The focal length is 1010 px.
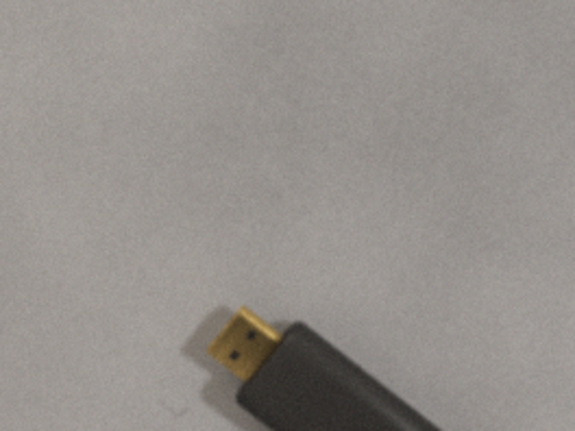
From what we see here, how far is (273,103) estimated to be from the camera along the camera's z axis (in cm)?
13.4

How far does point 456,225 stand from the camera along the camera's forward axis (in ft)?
0.444

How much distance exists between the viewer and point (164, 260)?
137mm

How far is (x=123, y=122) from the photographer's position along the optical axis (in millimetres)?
135

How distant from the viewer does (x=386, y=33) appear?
5.22 inches

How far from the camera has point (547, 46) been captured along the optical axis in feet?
0.433

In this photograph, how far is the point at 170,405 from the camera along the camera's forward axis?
0.140 meters

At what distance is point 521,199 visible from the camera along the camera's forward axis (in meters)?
0.135
